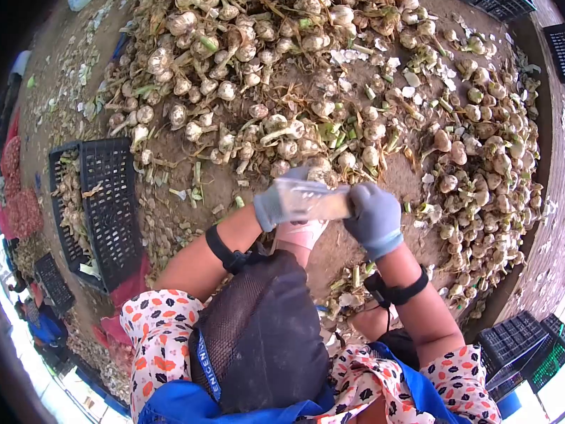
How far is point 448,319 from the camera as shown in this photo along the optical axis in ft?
0.807

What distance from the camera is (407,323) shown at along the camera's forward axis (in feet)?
0.940

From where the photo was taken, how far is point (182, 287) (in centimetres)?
27.9

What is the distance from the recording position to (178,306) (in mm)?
228

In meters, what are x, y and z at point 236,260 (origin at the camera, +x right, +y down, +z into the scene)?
(-0.069, 0.071, 0.311)

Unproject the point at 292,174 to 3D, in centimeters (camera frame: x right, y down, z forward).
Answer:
(1.4, -5.6, 31.6)

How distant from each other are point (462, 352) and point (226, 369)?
11.70 inches

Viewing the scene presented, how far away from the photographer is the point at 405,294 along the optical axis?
28.8 centimetres

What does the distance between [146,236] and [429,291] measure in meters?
0.799

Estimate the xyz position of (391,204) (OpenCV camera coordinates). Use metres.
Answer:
(0.164, -0.012, 0.299)

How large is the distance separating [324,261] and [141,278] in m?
0.648

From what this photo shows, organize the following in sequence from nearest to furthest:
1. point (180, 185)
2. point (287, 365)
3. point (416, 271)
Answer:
point (287, 365)
point (416, 271)
point (180, 185)

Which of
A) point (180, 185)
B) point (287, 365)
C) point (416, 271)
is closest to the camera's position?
point (287, 365)

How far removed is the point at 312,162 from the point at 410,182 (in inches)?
10.48

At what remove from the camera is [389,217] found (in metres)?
0.292

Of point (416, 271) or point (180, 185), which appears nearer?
point (416, 271)

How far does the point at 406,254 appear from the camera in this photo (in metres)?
0.300

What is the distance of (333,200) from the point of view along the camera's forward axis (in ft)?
0.952

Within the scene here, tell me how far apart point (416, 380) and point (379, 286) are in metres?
0.196

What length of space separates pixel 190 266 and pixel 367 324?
1.787 ft

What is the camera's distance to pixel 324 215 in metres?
0.270

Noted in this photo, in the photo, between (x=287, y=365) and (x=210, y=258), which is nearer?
(x=287, y=365)
